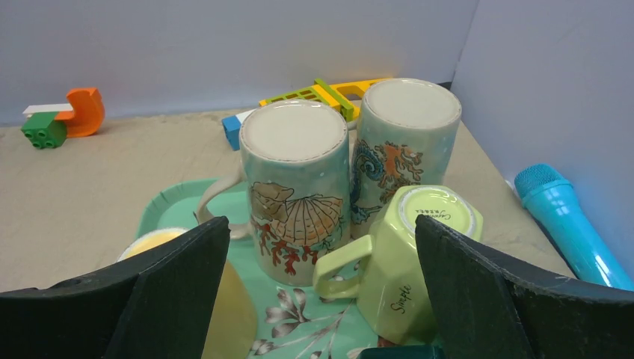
(1) From the camera's point of view, is the pale green upside-down mug at pixel (390,262) more than 300 millimetres away? (Y/N)
Solution: N.
(2) Quick one: depth of the tall shell-painted mug at pixel (298,194)? A rough figure will do. Don't use digits.
Solution: Two hundred fourteen millimetres.
